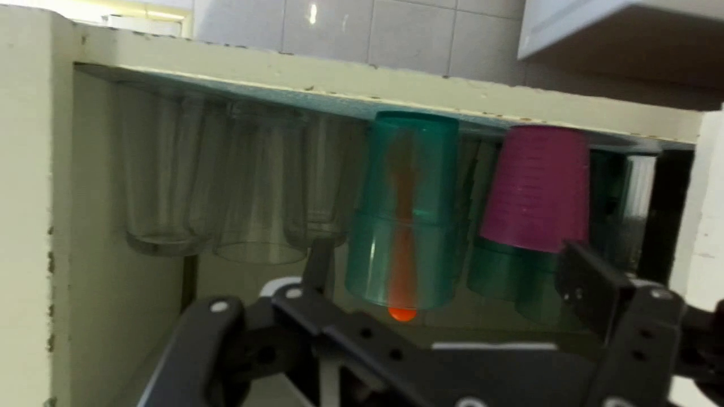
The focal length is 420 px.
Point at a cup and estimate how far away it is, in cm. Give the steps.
Location: (262, 233)
Endpoints: (226, 180), (304, 189)
Apparent size = √((304 − 226)² + (189 − 180)²) = 79 px
Physical size ≈ 7.6 cm
Depth = focal length × physical size ÷ apparent size = 420 × 7.6 ÷ 79 = 40.4 cm
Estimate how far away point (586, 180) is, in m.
0.29
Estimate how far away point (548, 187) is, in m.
0.28
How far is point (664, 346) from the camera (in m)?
0.09
